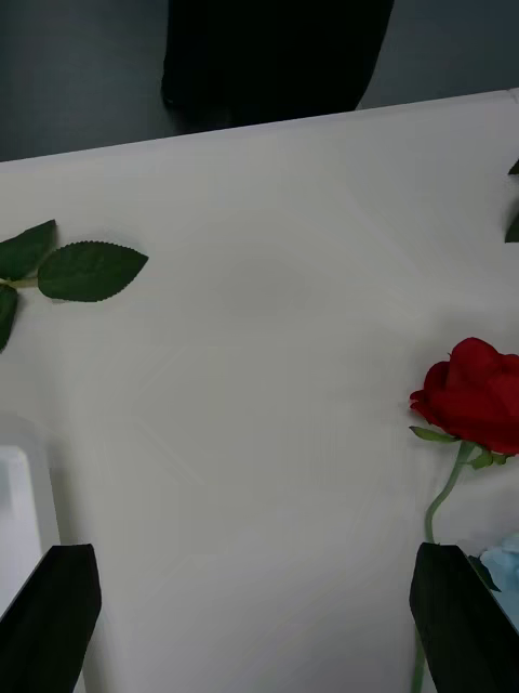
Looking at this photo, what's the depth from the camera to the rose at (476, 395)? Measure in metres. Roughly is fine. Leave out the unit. 0.27
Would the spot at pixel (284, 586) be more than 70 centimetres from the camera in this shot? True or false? False
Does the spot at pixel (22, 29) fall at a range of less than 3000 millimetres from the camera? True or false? True
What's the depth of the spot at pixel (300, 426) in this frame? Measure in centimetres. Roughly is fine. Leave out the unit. 30
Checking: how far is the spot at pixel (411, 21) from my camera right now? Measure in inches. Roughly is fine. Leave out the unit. 53
